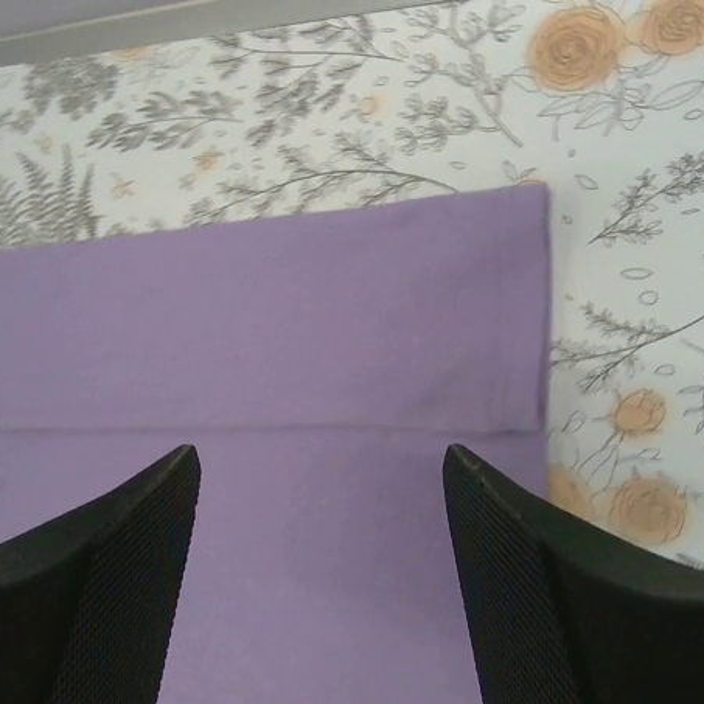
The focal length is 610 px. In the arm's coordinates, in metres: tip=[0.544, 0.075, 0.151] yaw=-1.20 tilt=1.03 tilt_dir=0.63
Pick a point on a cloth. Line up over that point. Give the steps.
Cloth: pixel (322, 350)
Going straight down, the gripper lands at: (446, 451)
Gap right in the image ≈ -0.061 m
Gap up in the image ≈ 0.050 m
Image right, in the arm's axes = (cos(yaw), sin(yaw)) = (cos(-1.20), sin(-1.20)) = (0.362, -0.932)
Image up, in the arm's axes = (-sin(yaw), cos(yaw)) = (0.932, 0.362)
Move = gap right × image right + gap up × image up = -0.061 × (0.362, -0.932) + 0.050 × (0.932, 0.362) = (0.025, 0.075) m
Goal = tip + move = (0.544, 0.075) + (0.025, 0.075) = (0.569, 0.150) m
Distance to move = √(0.025² + 0.075²) = 0.079 m
Already lined up (within 0.02 m)? 0.079 ≥ 0.02, so no
